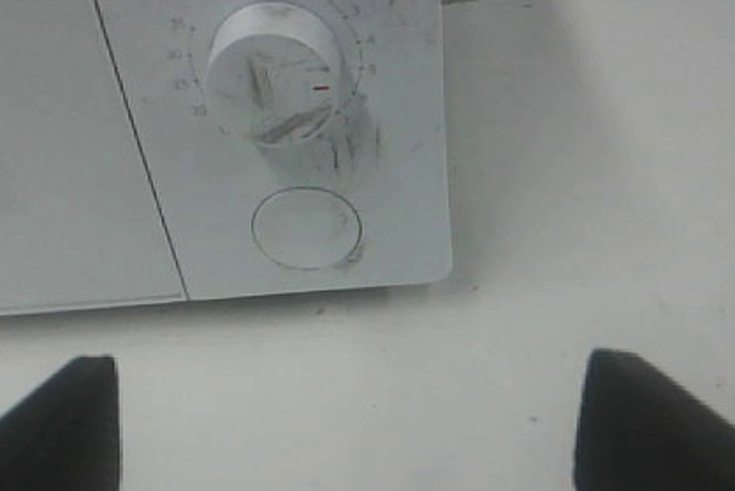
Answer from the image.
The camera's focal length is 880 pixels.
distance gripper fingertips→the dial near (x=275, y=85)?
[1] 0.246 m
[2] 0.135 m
[2] 0.135 m
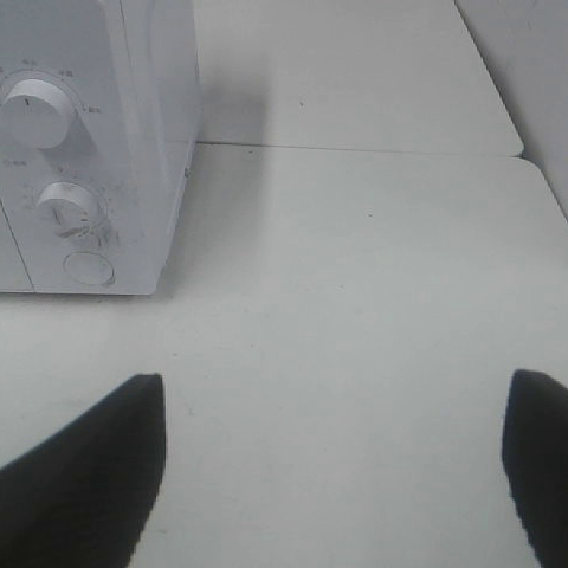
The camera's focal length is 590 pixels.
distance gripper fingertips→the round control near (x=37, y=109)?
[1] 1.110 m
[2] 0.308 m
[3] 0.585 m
[2] 0.308 m
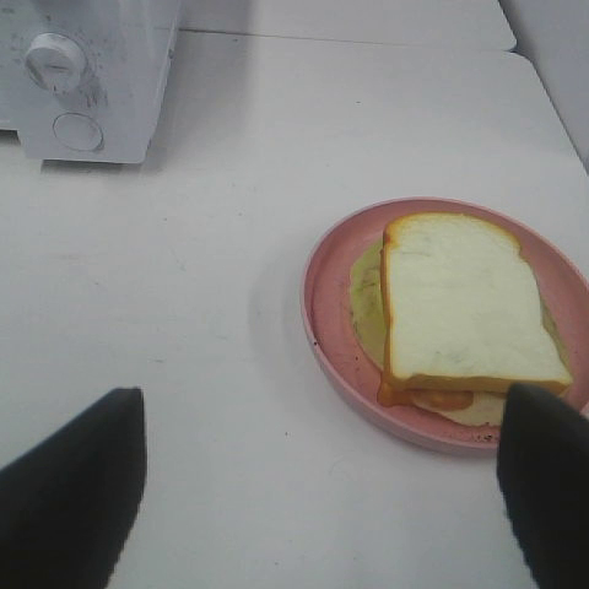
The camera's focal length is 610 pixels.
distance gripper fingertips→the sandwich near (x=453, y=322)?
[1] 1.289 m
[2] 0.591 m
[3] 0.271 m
[3] 0.271 m
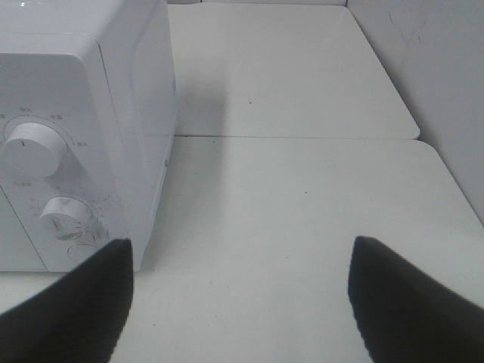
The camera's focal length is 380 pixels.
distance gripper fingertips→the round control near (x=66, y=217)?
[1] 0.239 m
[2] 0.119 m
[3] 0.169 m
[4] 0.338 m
[1] 0.239 m
